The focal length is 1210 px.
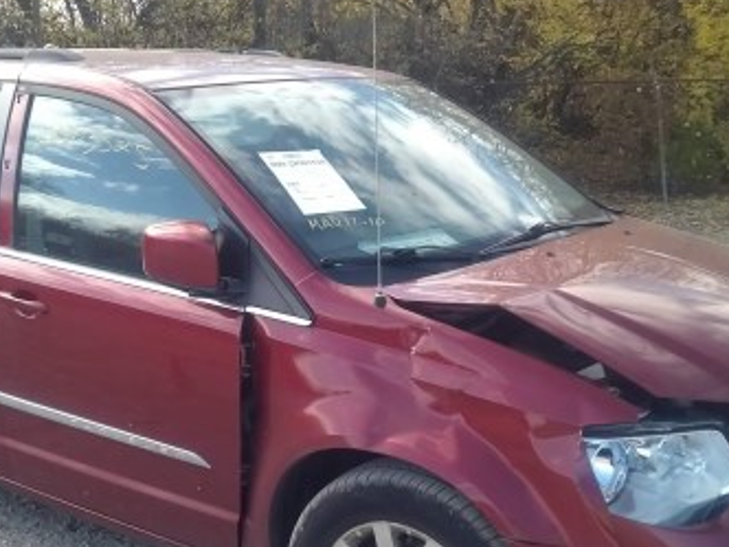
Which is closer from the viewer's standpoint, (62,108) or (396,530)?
(396,530)

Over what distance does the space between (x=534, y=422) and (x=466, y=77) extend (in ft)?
34.0

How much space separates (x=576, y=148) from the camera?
524 inches

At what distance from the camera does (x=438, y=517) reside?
2917 millimetres

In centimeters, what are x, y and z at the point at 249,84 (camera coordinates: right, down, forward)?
(-38, -61, 398)

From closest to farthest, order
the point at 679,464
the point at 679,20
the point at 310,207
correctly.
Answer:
the point at 679,464, the point at 310,207, the point at 679,20

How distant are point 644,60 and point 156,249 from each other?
422 inches

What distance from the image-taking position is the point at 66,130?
3.82m

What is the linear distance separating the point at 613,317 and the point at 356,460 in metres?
0.76

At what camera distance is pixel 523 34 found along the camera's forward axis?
13215mm

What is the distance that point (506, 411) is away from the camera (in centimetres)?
286

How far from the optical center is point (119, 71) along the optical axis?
3883 mm

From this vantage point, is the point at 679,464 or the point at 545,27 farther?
the point at 545,27

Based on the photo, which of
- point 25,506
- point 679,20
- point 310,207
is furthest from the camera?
point 679,20

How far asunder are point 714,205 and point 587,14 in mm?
2420

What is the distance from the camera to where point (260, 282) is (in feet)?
10.8

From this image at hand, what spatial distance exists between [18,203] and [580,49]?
397 inches

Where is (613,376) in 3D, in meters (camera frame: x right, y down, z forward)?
(0.59, 0.25, 2.87)

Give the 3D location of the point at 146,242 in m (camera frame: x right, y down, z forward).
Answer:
(-0.60, -0.08, 3.29)

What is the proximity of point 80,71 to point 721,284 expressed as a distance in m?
2.07

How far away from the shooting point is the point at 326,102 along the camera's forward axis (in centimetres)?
404

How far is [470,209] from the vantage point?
3823 mm

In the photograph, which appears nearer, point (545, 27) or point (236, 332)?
point (236, 332)
